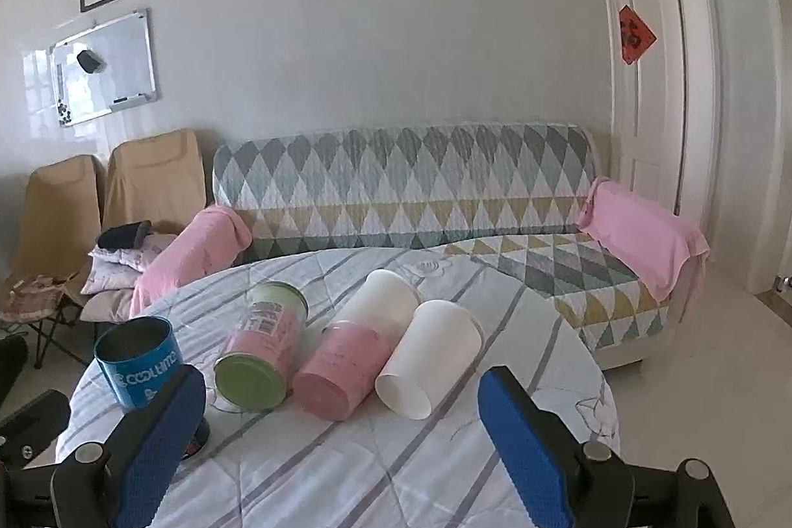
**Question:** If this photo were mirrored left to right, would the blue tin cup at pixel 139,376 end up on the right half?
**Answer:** yes

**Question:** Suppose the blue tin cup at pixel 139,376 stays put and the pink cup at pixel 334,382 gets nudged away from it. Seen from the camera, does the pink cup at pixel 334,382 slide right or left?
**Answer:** right

